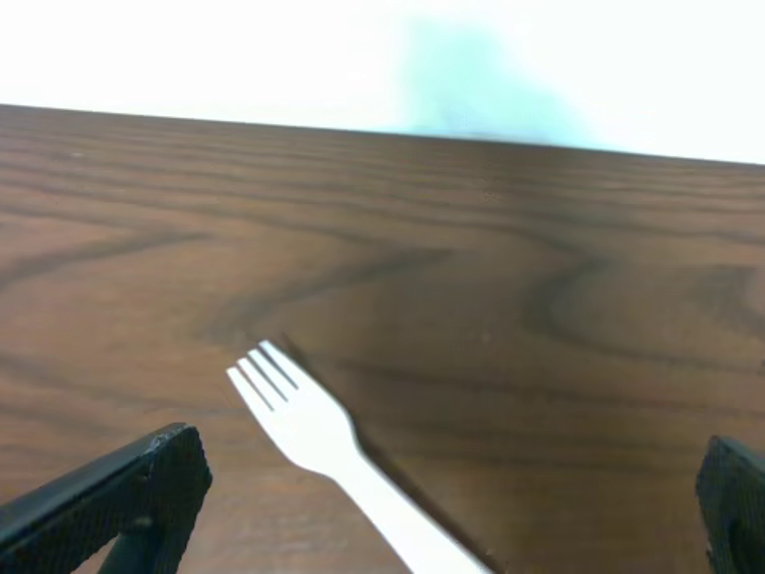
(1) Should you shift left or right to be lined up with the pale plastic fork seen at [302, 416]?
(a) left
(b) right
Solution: (a)
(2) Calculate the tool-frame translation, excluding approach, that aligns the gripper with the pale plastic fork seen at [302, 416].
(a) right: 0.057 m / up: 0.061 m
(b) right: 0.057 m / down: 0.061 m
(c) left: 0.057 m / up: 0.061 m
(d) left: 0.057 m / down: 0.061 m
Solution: (d)
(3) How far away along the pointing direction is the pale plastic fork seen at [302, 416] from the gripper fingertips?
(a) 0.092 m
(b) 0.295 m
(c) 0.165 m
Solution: (a)
